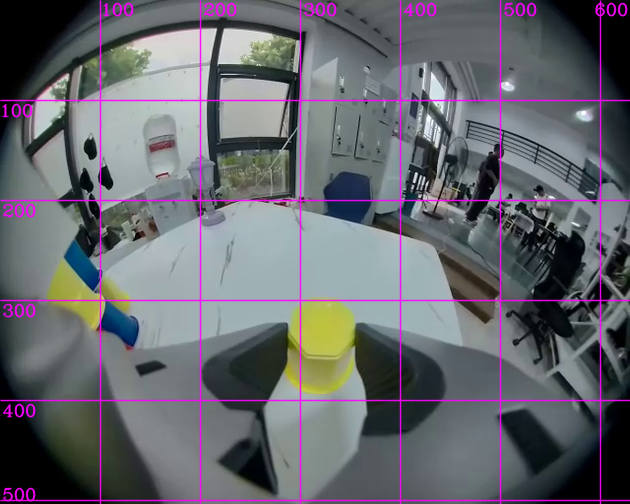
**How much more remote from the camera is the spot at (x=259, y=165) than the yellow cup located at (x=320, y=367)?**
146.5 cm

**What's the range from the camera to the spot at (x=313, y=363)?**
9.4 cm

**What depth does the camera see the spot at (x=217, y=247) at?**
28.8 cm

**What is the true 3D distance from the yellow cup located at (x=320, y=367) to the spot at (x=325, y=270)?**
17.3 cm

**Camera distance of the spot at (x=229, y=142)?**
119.5 cm

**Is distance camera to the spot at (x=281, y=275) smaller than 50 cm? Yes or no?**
yes

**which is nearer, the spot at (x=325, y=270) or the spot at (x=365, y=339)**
the spot at (x=365, y=339)

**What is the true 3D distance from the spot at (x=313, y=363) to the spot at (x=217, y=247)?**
30.8 cm

